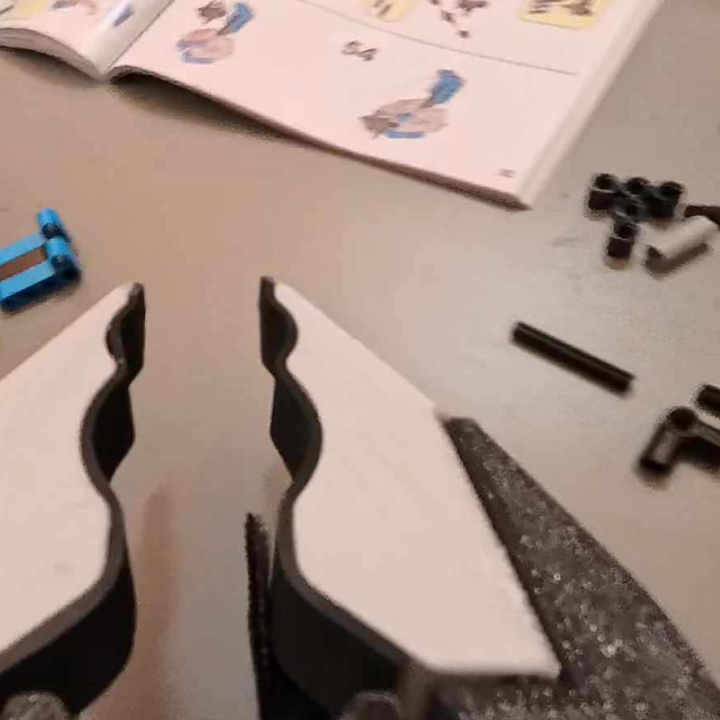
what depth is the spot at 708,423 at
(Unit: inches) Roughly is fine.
7 inches
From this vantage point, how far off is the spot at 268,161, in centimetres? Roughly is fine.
24 centimetres
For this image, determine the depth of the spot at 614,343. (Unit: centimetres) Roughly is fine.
19 centimetres
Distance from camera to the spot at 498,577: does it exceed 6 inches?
no
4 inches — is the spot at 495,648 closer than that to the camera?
yes
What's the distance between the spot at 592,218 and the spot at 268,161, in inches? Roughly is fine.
4 inches
